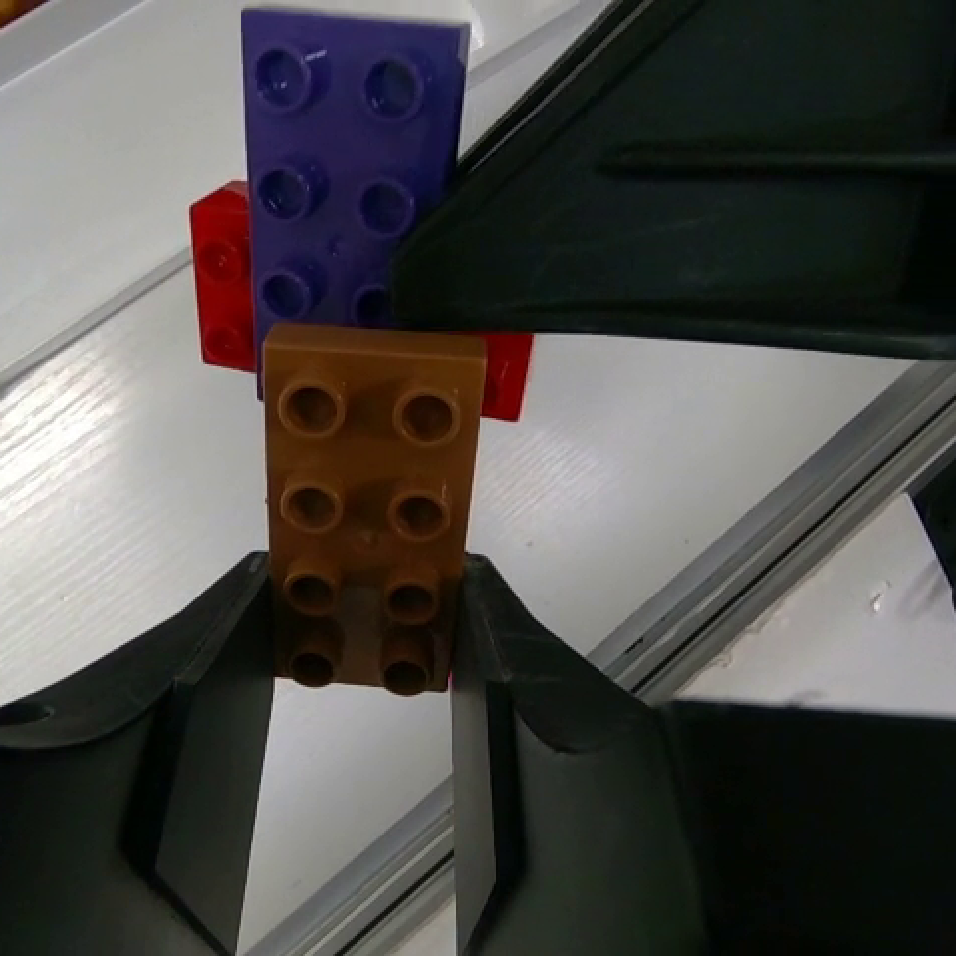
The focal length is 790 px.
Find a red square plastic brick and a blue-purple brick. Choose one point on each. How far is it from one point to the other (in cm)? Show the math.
Red square plastic brick: at (218, 218), depth ≈ 13.3 cm
Blue-purple brick: at (355, 98), depth ≈ 11.0 cm
Gap across the image ≈ 2.6 cm
Depth gap = 13.3 − 11.0 = 2.3 cm
Total distance = √(gap across the image² + depth gap²) = √(2.6² + 2.3²) = 3.5 cm
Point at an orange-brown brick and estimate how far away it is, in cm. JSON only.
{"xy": [373, 419], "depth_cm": 11.8}
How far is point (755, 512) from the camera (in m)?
0.371
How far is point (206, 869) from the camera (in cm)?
9.3
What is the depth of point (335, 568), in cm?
12.8
